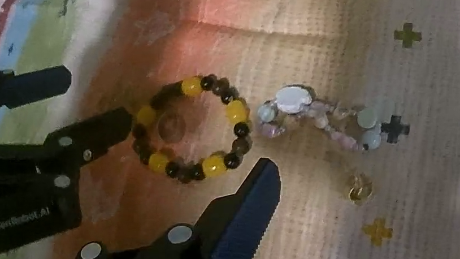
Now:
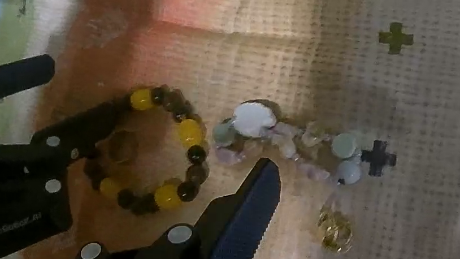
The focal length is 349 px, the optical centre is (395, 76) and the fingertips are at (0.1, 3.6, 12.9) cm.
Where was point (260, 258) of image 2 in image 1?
[293, 215]
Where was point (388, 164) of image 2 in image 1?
[403, 133]
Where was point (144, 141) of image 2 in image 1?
[192, 121]
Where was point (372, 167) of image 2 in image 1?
[389, 136]
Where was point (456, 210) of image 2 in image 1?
[459, 168]
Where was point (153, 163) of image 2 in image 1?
[200, 139]
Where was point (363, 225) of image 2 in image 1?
[382, 183]
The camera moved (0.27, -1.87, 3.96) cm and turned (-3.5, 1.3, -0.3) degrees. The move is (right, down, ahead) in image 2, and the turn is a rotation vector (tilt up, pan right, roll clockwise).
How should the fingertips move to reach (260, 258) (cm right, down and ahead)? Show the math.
In image 1: (293, 215)
Lens distortion: too large to triangulate
Estimated depth ≈ 13.1 cm
Right of the camera ≈ -6.0 cm
Down from the camera ≈ 8.1 cm
Offset = (right, down, depth) - fingertips = (-6.0, 8.1, 13.1) - (0.1, 3.6, 12.9) = (-6.1, 4.5, 0.2) cm
Would closing now pinch that exact spot? no
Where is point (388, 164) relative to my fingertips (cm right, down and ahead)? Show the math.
In image 1: (403, 133)
Lens distortion: small
With the camera's turn undone = (403, 133) rotated by (3.5, -1.3, 0.3) degrees = (395, 111)
Shift in y = 111 - 164 = -53 px
Pixels from centre = 111 - 76 = 35 px
Depth = (focal length × move down - pixels from centre × move ahead) / shift = (349 × (-1.87) - 35 × 3.96) / (-53) = (-652.63 - 138.6) / (-53) = -791.23 / (-53) = 14.9 cm
Right of the camera = (x - centre x) × depth / focal length = (388 - 395) × 14.9 / 349 = -0.3 cm
Down from the camera = (y - centre y) × depth / focal length = (164 - 76) × 14.9 / 349 = 3.8 cm
Offset = (right, down, depth) - fingertips = (-0.3, 3.8, 14.9) - (0.1, 3.6, 12.9) = (-0.4, 0.2, 2.0) cm
Would closing now pinch that exact spot? no
